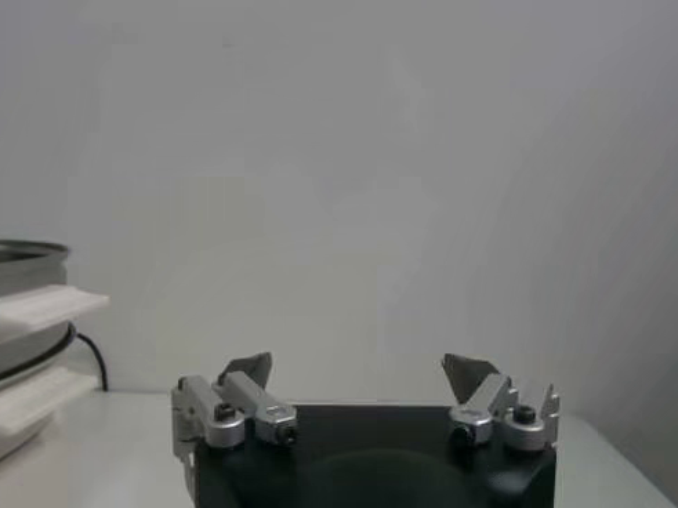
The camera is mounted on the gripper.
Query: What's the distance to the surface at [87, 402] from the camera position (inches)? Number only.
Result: 23.2
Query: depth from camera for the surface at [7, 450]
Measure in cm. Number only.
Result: 29.7
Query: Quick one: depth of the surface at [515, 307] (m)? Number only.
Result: 0.552
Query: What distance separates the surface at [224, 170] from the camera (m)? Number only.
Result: 0.581
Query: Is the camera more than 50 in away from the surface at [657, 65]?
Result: no
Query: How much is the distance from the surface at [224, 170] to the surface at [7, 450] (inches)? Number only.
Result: 14.9
